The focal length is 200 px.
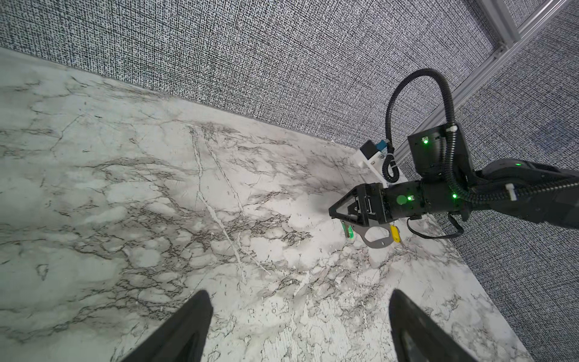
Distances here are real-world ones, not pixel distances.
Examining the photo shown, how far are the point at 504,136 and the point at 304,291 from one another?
30.58 inches

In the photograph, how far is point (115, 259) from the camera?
23.1 cm

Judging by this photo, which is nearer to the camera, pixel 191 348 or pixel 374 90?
pixel 191 348

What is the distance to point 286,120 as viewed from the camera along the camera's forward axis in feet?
2.023

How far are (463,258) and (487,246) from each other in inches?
3.18

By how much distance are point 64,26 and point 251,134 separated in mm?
349

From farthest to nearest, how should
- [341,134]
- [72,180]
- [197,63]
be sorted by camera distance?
[341,134]
[197,63]
[72,180]

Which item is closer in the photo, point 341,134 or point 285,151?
point 285,151

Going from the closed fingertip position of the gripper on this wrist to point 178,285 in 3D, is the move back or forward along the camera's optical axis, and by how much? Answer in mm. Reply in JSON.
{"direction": "forward", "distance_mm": 151}

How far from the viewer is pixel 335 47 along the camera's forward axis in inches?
20.16

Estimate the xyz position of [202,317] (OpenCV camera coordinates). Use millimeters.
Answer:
(-41, 53, 87)

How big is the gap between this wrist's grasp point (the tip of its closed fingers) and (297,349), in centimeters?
22.8

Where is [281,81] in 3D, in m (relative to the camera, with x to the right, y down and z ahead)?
(-0.044, -0.256, 0.531)

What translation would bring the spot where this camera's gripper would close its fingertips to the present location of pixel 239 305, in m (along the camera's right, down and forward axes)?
(-0.075, 0.095, 0.169)

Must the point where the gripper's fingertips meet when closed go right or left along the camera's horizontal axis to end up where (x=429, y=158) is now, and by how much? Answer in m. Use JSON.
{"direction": "right", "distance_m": 0.198}

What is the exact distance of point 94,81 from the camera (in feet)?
1.187

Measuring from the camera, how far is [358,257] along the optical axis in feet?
1.379

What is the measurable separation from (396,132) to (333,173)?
41.7cm

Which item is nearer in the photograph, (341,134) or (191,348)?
(191,348)

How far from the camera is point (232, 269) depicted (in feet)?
0.940

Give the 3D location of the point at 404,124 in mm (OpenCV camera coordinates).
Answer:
(418, -225, 795)

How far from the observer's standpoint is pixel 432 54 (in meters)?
0.601

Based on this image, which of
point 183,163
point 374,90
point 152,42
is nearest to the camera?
point 183,163

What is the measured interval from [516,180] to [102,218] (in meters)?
0.516

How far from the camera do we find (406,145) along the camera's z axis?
878mm

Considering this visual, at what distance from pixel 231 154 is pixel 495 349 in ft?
2.341

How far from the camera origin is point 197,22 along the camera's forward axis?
396 mm
